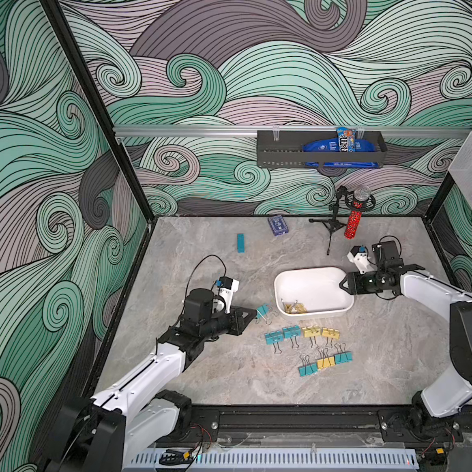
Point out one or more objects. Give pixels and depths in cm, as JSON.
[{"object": "red glitter microphone", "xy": [363, 192], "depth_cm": 92.2}, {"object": "black left corner post", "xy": [52, 7], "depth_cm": 71.3}, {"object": "blue package in shelf", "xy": [331, 144], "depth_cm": 93.8}, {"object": "blue card box", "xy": [279, 226], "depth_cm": 118.0}, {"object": "black microphone tripod stand", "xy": [341, 198], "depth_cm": 102.5}]
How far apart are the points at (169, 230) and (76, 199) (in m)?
0.39
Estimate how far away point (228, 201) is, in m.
1.24
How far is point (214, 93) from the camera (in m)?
0.90
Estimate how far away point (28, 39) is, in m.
0.68
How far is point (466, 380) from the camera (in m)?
0.49
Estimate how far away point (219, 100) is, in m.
0.92
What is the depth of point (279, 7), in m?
0.73
